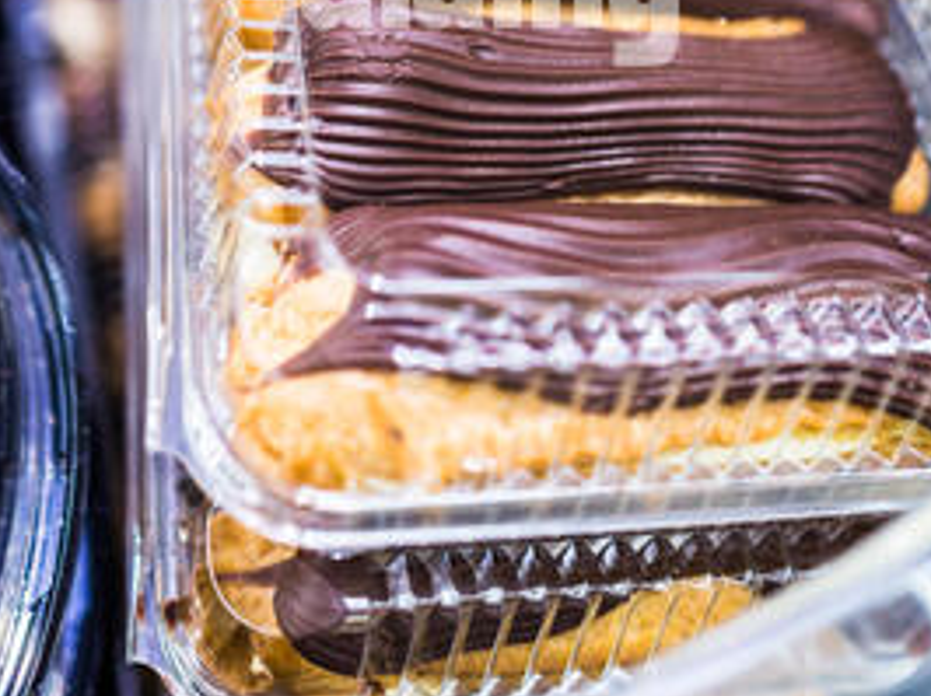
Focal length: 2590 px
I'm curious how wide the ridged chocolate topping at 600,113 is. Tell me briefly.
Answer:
Just about 3.2 centimetres.
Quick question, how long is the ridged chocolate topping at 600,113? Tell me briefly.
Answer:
Looks like 12.8 centimetres.
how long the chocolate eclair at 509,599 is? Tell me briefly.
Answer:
It's 11.5 centimetres long.
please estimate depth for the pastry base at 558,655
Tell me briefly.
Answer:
47.0 centimetres or so.
